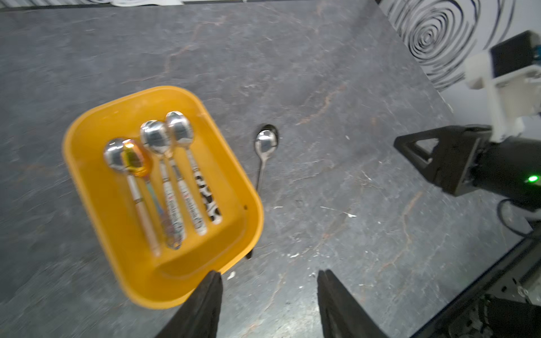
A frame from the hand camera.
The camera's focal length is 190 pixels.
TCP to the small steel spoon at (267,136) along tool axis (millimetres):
274
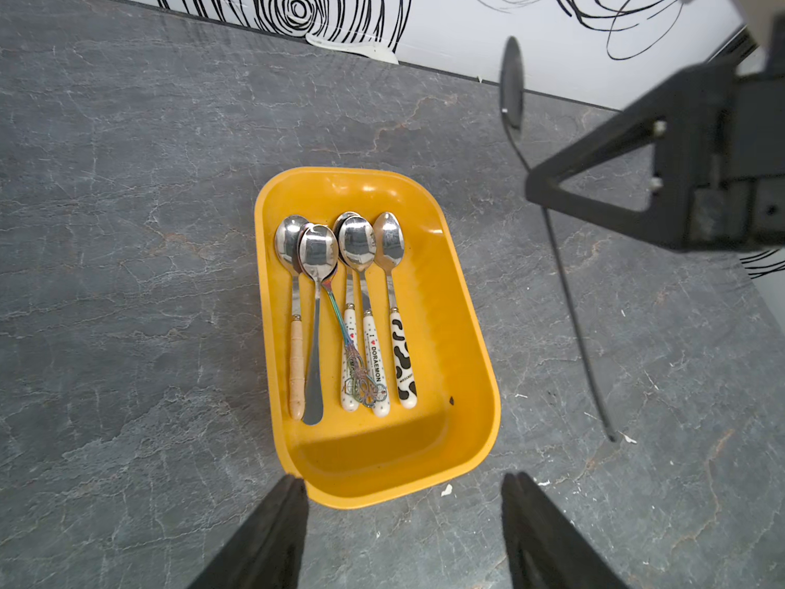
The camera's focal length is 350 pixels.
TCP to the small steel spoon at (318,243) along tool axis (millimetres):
240
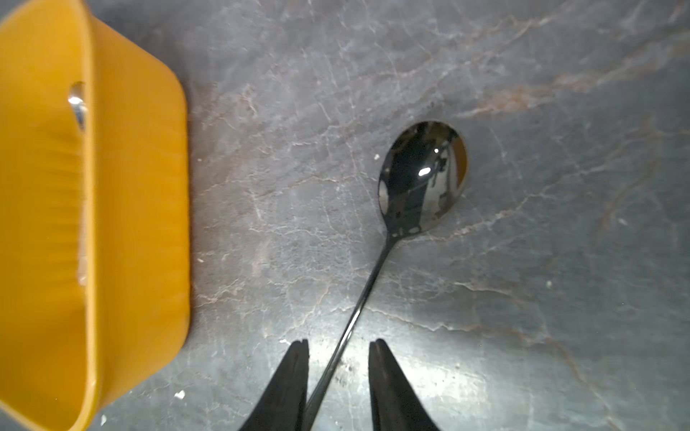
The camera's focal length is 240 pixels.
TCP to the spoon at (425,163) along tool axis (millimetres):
42
